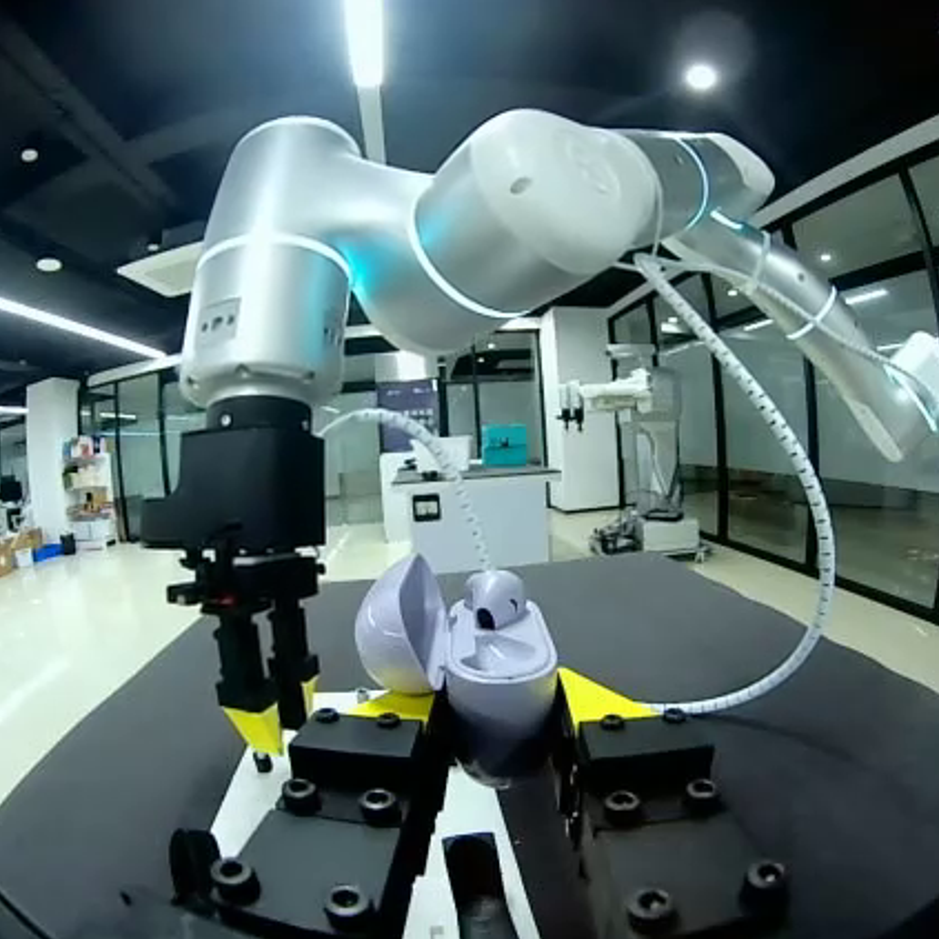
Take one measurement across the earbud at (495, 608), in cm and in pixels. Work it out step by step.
Physical size ≈ 1.5 cm
Edges: (495, 571), (495, 629)
Apparent size = 629 - 571 = 58 px
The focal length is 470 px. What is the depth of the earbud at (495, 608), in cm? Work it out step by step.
Distance = focal length · physical size / apparent size = 470 · 1.5 / 58 = 12.2 cm
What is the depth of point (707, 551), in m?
3.032
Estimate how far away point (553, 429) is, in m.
4.457
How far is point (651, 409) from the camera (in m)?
2.539
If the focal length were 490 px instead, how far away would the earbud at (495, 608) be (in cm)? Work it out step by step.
Distance = focal length · physical size / apparent size = 490 · 1.5 / 58 = 12.7 cm
